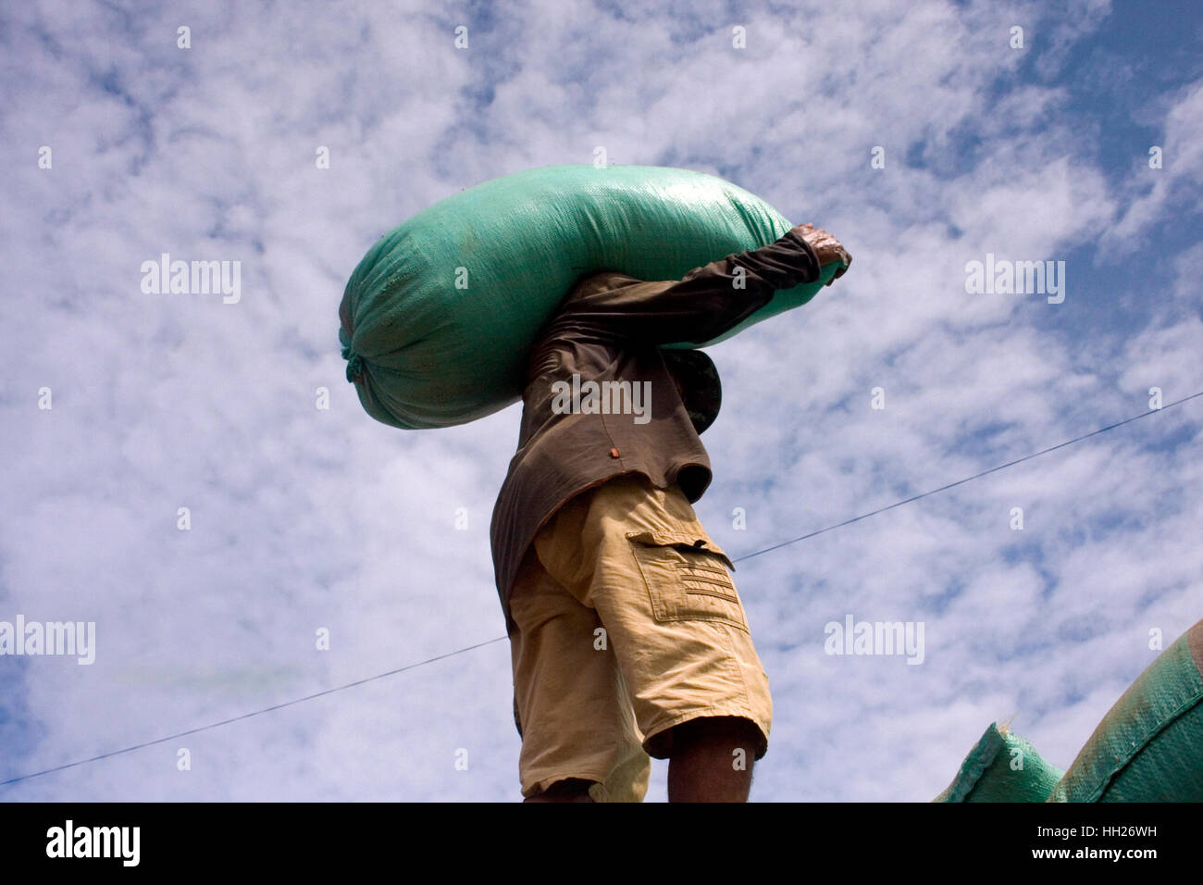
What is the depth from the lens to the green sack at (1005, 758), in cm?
254.7
